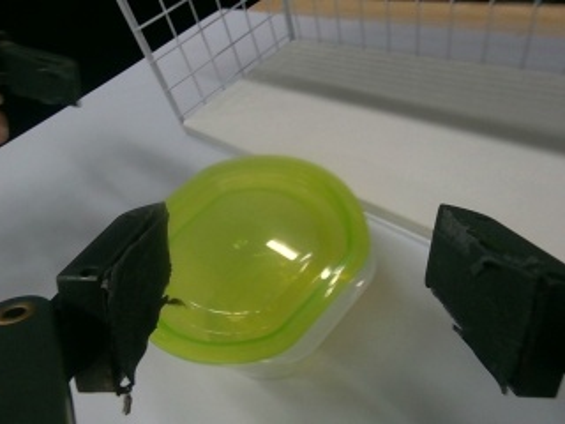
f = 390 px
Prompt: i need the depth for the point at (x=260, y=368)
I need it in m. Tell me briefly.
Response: Depth: 0.19 meters.

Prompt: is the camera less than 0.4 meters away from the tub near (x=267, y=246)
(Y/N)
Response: Y

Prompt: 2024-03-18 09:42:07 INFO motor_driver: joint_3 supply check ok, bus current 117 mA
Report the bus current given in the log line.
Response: 117 mA

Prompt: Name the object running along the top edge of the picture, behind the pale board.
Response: It is a white wire grid.

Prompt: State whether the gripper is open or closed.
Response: The gripper is open.

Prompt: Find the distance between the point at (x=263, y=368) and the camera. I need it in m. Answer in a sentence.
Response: It's about 0.19 meters away.

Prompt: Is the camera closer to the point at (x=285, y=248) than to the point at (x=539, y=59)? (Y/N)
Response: Y

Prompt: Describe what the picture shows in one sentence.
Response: A robot gripper's dark, worn fingers are spread on either side of a clear container with a green lid on a white surface, with a white wire rack and a pale board behind it.

